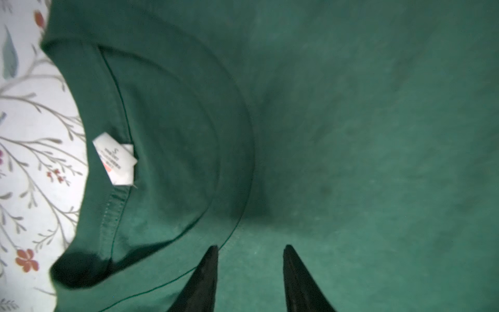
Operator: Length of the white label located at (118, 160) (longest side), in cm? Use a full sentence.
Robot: The longest measurement of the white label located at (118, 160) is around 3.1 cm.
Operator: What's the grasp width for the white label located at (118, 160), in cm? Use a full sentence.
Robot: A grasp on the white label located at (118, 160) requires a jaw opening of about 1.8 cm.
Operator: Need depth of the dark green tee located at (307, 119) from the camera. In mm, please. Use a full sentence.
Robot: The z-distance from the camera to the dark green tee located at (307, 119) is 111 mm.
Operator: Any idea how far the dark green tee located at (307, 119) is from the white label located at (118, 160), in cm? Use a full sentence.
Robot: The Euclidean distance from the dark green tee located at (307, 119) to the white label located at (118, 160) measures 12.8 cm.
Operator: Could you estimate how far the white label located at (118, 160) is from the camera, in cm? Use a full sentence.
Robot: Relative to the camera, the white label located at (118, 160) sits at a depth of 11.8 cm.
